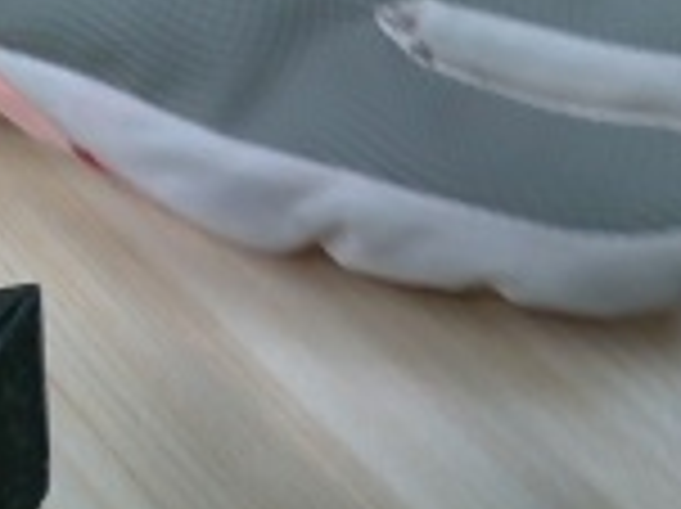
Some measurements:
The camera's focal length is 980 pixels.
**Question:** the depth at point (403, 236)? A rough figure will do.
**Answer:** 5 inches

**Question:** the depth at point (263, 218)? A rough figure will do.
**Answer:** 5 inches

**Question:** the depth at point (92, 448)? A rough figure will do.
**Answer:** 5 inches

**Question:** the depth at point (142, 407)? A rough figure will do.
**Answer:** 5 inches

**Question:** the depth at point (669, 290)? A rough figure will do.
**Answer:** 5 inches

**Question:** the depth at point (638, 263)? A rough figure will do.
**Answer:** 5 inches

**Question:** From the viewpoint of this shot, is point (511, 164) under 10 inches away?
**Answer:** yes

**Question:** Report the point-to-point distance between point (263, 218) and point (638, 263). A rough figure will do.
**Answer:** 2 inches

